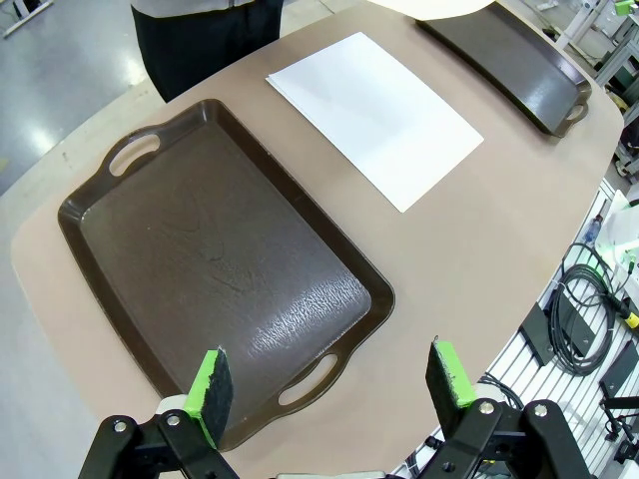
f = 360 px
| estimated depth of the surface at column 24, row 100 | 1.41 m |
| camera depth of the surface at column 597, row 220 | 0.67 m |
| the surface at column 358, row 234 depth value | 0.46 m |
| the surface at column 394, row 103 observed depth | 0.54 m |
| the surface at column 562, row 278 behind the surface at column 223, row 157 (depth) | 0.14 m |
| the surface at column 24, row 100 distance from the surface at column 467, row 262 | 2.22 m |
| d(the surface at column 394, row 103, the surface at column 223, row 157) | 0.28 m |
